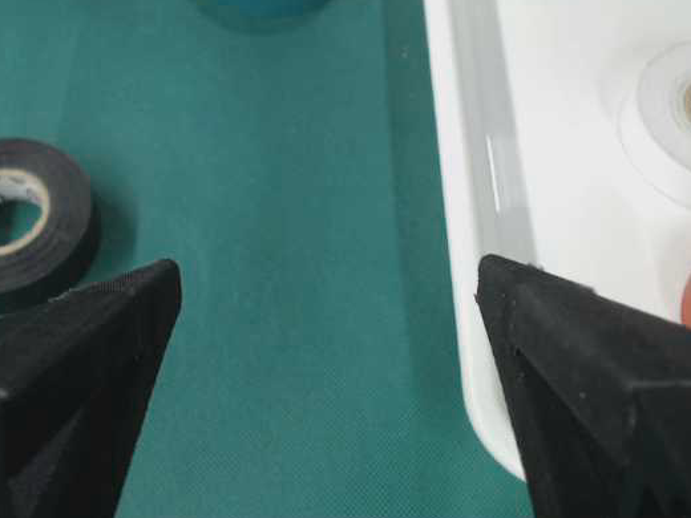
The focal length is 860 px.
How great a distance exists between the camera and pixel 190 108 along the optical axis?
35.6 centimetres

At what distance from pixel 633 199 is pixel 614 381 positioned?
0.27 meters

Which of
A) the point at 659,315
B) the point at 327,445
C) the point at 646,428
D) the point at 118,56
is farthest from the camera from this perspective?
the point at 118,56

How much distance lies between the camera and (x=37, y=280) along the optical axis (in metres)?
0.30

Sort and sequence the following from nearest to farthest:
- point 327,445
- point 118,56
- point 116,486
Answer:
point 116,486 < point 327,445 < point 118,56

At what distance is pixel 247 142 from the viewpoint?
0.35m

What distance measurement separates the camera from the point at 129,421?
0.435ft

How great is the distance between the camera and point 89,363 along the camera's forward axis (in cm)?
11.5

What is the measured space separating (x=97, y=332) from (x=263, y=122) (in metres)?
0.25

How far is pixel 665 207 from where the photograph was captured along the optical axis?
341mm

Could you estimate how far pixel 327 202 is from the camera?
33.7cm

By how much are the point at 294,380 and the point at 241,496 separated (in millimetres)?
43

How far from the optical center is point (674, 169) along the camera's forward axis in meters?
0.33

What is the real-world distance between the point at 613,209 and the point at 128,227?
188 millimetres

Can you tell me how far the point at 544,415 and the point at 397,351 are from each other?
0.594 ft

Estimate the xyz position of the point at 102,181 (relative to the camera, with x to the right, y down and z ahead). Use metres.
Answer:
(-0.095, -0.030, 0.337)

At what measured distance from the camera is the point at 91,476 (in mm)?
121

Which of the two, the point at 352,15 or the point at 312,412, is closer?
the point at 312,412

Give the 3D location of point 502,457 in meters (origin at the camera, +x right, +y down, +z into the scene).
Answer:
(0.045, 0.057, 0.248)

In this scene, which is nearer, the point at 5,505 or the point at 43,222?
the point at 5,505

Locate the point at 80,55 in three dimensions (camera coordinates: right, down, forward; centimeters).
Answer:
(-11.3, -8.7, 36.7)

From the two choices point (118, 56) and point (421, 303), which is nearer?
point (421, 303)

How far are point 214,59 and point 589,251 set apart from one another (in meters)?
0.17
